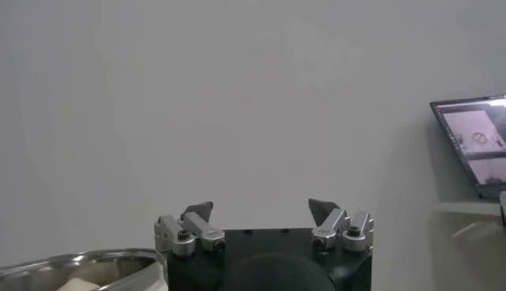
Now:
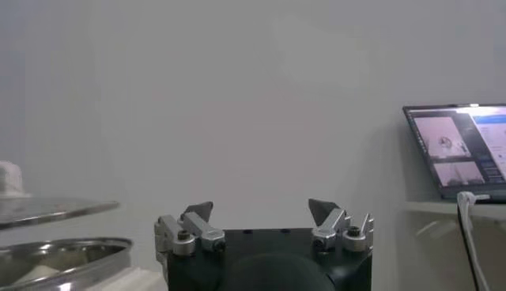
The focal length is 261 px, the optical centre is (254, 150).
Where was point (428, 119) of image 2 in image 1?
[459, 113]
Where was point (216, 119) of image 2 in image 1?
[236, 125]
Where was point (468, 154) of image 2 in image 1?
[505, 149]
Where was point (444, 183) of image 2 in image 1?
[482, 182]
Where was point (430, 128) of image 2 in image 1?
[462, 123]
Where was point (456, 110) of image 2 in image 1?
[489, 102]
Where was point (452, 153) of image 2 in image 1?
[488, 149]
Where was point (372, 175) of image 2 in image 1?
[400, 176]
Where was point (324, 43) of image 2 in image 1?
[343, 42]
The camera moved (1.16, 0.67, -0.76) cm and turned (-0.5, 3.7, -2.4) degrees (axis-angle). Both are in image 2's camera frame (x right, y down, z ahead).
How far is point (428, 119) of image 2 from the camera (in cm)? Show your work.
In image 1: (459, 113)
Lens distortion: small
With the camera's turn undone = (459, 113) rotated by (0.5, -3.7, 2.4) degrees = (435, 120)
Disparity in x = 435 − 428 = 7 px, too small to triangulate
Estimated depth ≈ 65.6 cm
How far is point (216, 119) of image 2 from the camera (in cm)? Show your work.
In image 1: (236, 125)
Lens distortion: small
With the camera's turn undone = (236, 125) rotated by (0.5, -3.7, 2.4) degrees = (220, 121)
Disparity in x = 220 − 216 = 4 px, too small to triangulate
Estimated depth ≈ 64.0 cm
